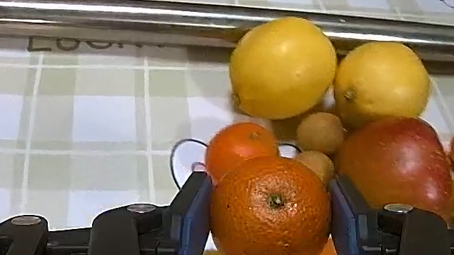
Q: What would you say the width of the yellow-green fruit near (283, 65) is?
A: 5.9 centimeters.
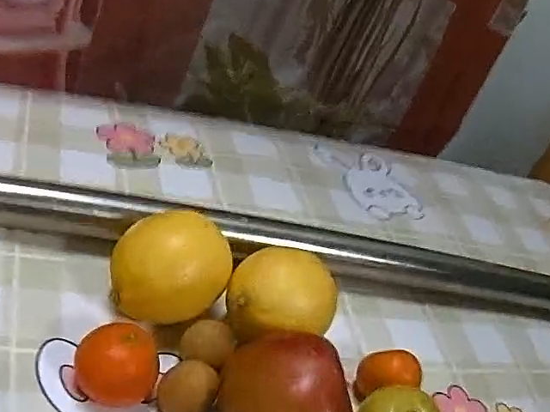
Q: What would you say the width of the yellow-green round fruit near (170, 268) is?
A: 5.9 centimeters.
